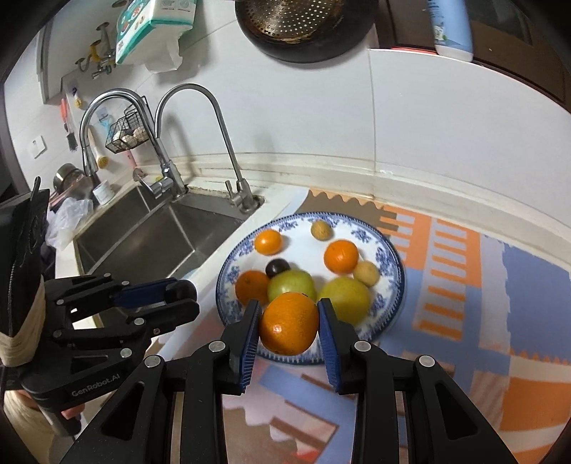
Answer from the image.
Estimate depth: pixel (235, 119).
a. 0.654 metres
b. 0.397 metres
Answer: b
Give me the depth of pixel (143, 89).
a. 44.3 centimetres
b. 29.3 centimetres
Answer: a
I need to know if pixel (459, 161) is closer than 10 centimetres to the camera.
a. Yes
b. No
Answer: b
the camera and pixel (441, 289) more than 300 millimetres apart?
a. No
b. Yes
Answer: a
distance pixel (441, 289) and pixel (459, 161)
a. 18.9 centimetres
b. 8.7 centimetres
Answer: a
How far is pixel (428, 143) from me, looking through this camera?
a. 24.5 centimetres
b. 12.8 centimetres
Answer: a
